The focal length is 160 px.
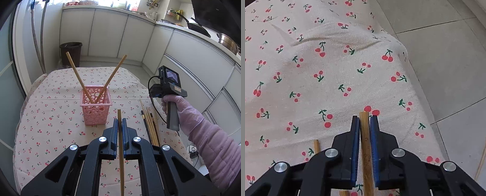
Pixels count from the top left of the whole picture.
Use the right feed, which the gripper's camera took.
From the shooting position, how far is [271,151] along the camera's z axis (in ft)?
0.479

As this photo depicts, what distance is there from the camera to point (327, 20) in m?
0.182

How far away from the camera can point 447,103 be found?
410mm

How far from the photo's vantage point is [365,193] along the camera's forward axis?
0.370ft

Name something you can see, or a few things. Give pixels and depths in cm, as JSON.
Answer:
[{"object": "floor", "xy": [448, 38], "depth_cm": 47.5}]

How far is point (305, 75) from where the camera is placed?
16.8cm

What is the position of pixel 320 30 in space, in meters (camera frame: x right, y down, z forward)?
(-0.054, -0.080, 0.179)

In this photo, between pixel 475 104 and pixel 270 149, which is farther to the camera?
pixel 475 104

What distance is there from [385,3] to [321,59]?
1.652ft

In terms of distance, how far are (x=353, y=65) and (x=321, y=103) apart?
5.2cm

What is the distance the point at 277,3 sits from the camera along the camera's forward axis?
0.213m

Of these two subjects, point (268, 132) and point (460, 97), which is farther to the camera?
point (460, 97)

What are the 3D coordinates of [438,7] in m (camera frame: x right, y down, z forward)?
(0.292, -0.347, 0.525)

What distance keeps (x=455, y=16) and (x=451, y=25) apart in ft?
0.193

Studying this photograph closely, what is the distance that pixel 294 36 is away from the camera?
7.17 inches

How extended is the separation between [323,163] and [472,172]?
0.444 metres

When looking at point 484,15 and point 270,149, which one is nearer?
point 270,149

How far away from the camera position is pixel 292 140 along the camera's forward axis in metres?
0.149
